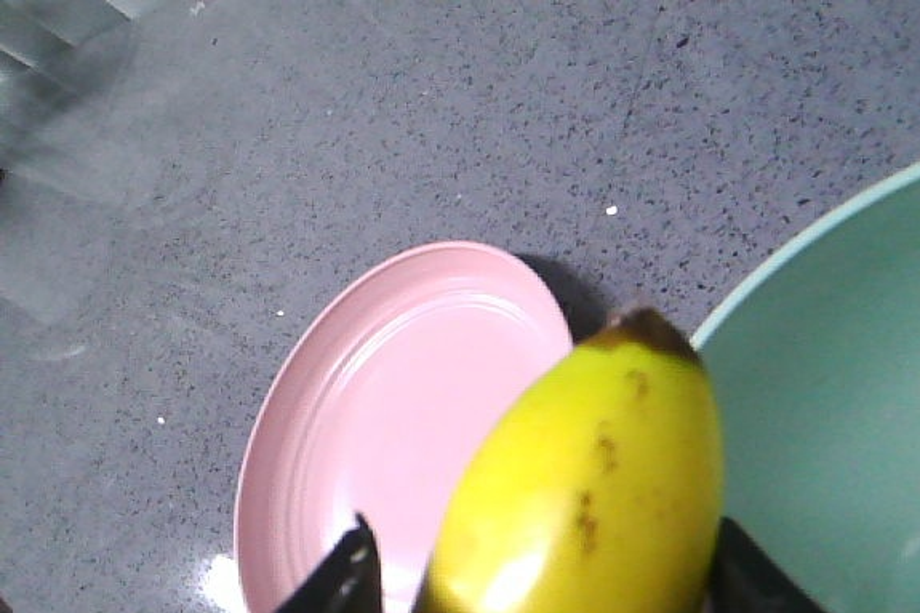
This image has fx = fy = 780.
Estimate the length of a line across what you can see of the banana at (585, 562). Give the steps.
True size ≈ 3.3 cm
Endpoints: (445, 515), (699, 601)
Apparent size = √((699 - 445)² + (601 - 515)²) = 268 px
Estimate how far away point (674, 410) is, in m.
0.095
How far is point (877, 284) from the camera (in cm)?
18.3
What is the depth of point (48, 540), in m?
0.538
